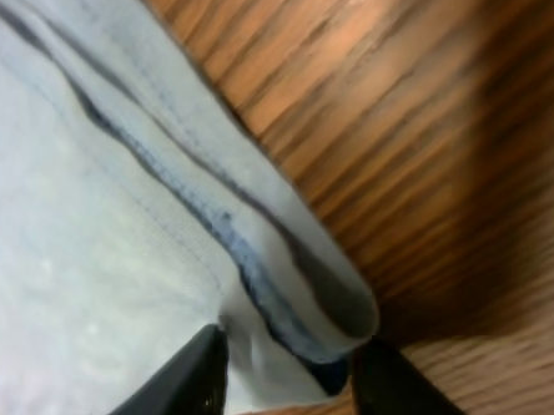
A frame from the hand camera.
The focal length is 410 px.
Query: what is distance of the spot at pixel 398,219 to the camera
(Unit: cm)
Result: 8.1 cm
Query: Could you work out the distance between the spot at pixel 548,158 and the spot at pixel 398,219? (Unit: cm)
Result: 2.8 cm
Query: Camera-wise, the spot at pixel 548,158 or the spot at pixel 24,208, which is closer?
Result: the spot at pixel 548,158
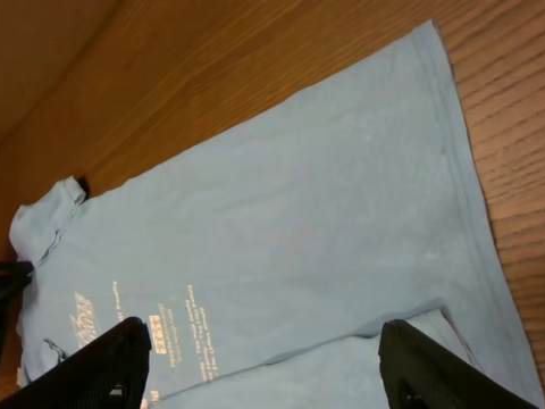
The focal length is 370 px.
Query: what is distance of the spot at pixel 426,235 to the camera
(Unit: cm)
Result: 24.6 cm
Query: Could you work out the distance between the spot at pixel 223,386 and the spot at pixel 137,35? (Unit: cm)
Result: 38.8 cm
Query: Camera-wise, the spot at pixel 64,214 or the spot at pixel 438,31, which is closer?
Result: the spot at pixel 438,31
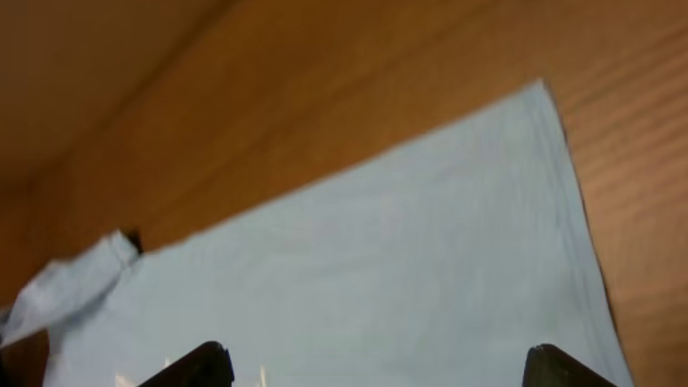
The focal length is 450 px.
Query: what is distance of the spot at pixel 77,350 to the camera
(Unit: cm)
Result: 52.2 cm
Query: Could you work out the distance between the spot at pixel 77,350 and the spot at pixel 184,219? (Unit: cm)
Result: 22.2 cm
Query: Camera-wise, the spot at pixel 46,329 or the spot at pixel 561,295, which is closer?
Result: the spot at pixel 561,295
